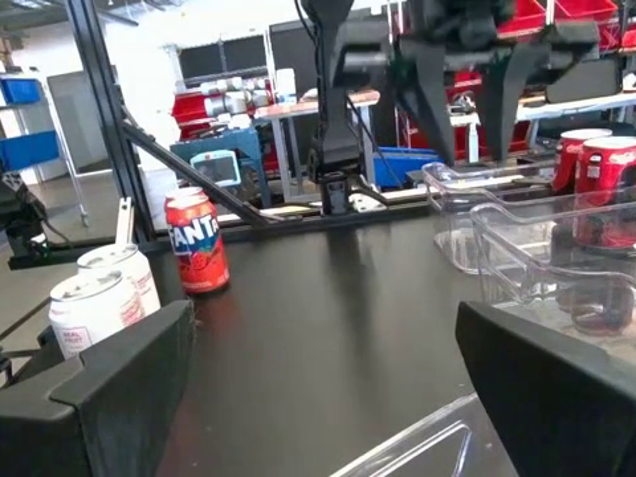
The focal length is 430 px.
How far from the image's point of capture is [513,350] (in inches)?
3.42

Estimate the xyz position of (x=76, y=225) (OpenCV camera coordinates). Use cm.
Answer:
(-190.5, -9.9, 323.7)

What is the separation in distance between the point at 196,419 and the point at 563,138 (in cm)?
54.0

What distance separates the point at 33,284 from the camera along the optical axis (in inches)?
116.31

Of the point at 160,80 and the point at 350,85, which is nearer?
the point at 350,85

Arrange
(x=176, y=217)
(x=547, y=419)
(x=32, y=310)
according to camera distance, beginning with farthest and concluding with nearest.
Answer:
(x=32, y=310) > (x=176, y=217) > (x=547, y=419)

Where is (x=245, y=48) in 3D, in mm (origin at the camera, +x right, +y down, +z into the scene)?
(-572, -1487, 3330)

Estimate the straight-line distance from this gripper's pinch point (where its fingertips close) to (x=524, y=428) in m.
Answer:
0.048

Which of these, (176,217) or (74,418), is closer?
(74,418)

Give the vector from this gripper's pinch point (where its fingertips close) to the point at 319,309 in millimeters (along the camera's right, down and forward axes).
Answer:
(-2, 61, 379)

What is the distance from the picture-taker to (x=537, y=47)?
0.307m

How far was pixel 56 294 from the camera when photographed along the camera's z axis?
31.6cm

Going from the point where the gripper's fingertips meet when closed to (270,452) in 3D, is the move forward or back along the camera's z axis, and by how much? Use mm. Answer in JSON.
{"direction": "forward", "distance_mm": 191}

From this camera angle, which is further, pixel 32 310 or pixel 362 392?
pixel 32 310

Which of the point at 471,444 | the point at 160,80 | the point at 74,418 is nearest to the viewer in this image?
the point at 74,418

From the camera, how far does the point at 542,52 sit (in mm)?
307

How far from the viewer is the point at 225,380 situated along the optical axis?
383 mm

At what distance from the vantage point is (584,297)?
409 mm

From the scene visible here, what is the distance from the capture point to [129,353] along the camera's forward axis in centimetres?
7.1

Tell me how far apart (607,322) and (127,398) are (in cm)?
43.1

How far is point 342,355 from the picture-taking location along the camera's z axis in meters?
0.401

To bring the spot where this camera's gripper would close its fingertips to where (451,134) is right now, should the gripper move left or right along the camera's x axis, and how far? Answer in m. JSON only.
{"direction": "right", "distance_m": 0.087}

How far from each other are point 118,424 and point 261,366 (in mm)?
346

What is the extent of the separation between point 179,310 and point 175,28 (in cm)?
385.1

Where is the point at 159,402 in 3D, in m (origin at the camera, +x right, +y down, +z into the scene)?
(-0.031, 0.032, 0.081)

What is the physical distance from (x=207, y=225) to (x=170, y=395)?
46.8 cm

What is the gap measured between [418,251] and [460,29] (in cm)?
35.1
